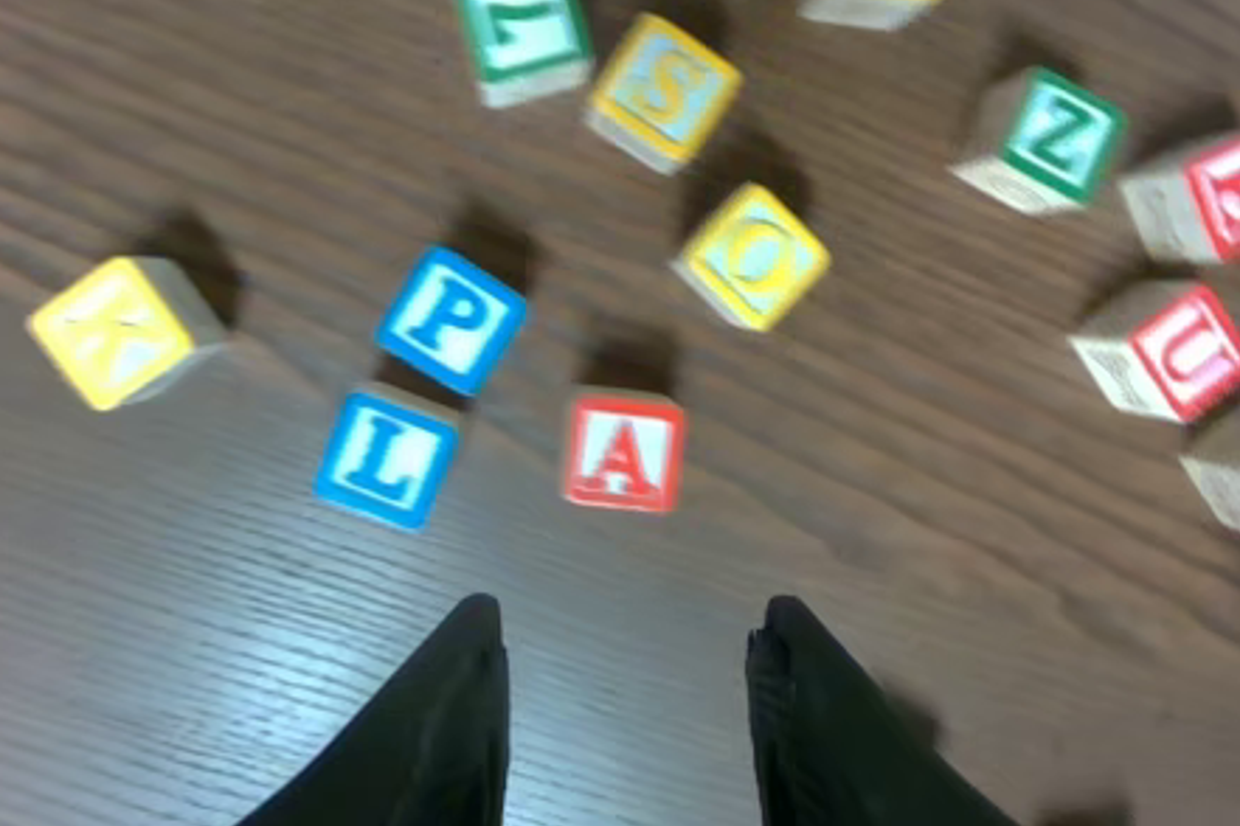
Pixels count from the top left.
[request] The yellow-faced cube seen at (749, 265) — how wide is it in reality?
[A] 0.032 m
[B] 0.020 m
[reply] A
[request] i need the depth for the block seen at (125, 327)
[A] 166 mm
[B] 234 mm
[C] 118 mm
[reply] B
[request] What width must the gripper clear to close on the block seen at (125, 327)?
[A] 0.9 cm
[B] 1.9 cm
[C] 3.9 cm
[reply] C
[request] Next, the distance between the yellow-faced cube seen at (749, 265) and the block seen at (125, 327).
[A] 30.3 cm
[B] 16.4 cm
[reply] B
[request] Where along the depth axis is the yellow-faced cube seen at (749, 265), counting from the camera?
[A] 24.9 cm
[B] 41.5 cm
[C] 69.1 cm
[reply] A
